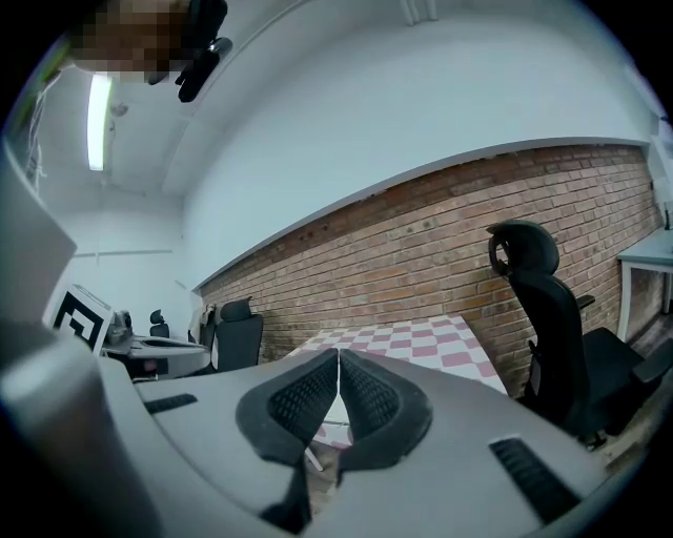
Prompt: At what distance from the camera does the surface at 253,377 appear in metres? Tell me briefly.
Response: Roughly 0.062 m from the viewpoint.

Prompt: What is the distance between the surface at 285,249 and the surface at 331,185, measured point to point in metres? Tell me briefly.
Response: That's roughly 0.568 m.

Prompt: What is the depth value of the surface at 331,185 in metres? Tell me briefly.
Response: The surface at 331,185 sits about 0.747 m away.

